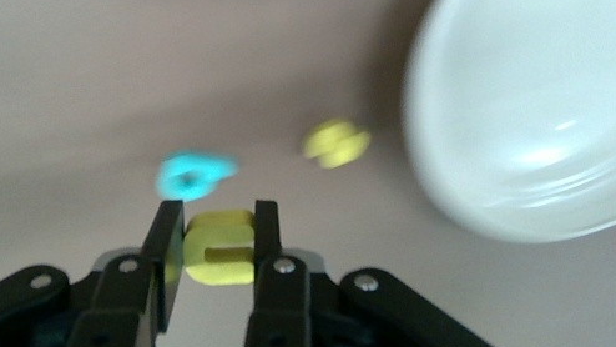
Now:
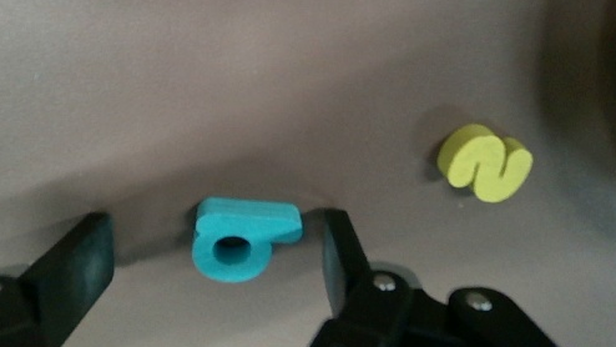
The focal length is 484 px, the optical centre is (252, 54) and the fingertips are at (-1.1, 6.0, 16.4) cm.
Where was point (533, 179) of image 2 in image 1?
[357, 156]
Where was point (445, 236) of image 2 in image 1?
[305, 187]
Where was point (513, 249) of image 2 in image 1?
[343, 198]
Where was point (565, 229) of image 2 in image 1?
[371, 185]
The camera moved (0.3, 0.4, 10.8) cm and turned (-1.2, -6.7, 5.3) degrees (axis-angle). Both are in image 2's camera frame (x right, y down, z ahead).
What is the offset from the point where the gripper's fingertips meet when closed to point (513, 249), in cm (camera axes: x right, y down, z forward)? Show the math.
Match in image 1: (343, 198)
Lens distortion: small
With the camera's turn undone = (343, 198) rotated by (1.2, 6.7, -5.3) degrees = (415, 179)
Shift in x = 415 - 513 = -98 px
Pixels from centre = 415 - 252 = 163 px
Depth = (focal length * move right - pixels from centre * move ahead) / shift = (484 * 0.3 - 163 * 10.8) / (-98) = (145.2 - 1760.4) / (-98) = -1615.2 / (-98) = 16.5 cm
Right of the camera = (x - centre x) * depth / focal length = (513 - 252) * 16.5 / 484 = 8.9 cm
Down from the camera = (y - centre y) * depth / focal length = (249 - 54) * 16.5 / 484 = 6.6 cm
Offset = (right, down, depth) - fingertips = (8.9, 6.6, 16.5) - (-1.1, 6.0, 16.4) = (10.0, 0.6, 0.1) cm
Between the fingers? no
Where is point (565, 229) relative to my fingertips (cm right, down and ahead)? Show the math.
Match in image 1: (371, 185)
Lens distortion: small
With the camera's turn undone = (371, 185) rotated by (1.2, 6.7, -5.3) degrees = (444, 164)
Shift in x = 444 - 565 = -121 px
Pixels from centre = 444 - 252 = 192 px
Depth = (focal length * move right - pixels from centre * move ahead) / shift = (484 * 0.3 - 192 * 10.8) / (-121) = (145.2 - 2073.6) / (-121) = -1928.4 / (-121) = 15.9 cm
Right of the camera = (x - centre x) * depth / focal length = (565 - 252) * 15.9 / 484 = 10.3 cm
Down from the camera = (y - centre y) * depth / focal length = (229 - 54) * 15.9 / 484 = 5.7 cm
Offset = (right, down, depth) - fingertips = (10.3, 5.7, 15.9) - (-1.1, 6.0, 16.4) = (11.4, -0.3, -0.5) cm
Between the fingers? no
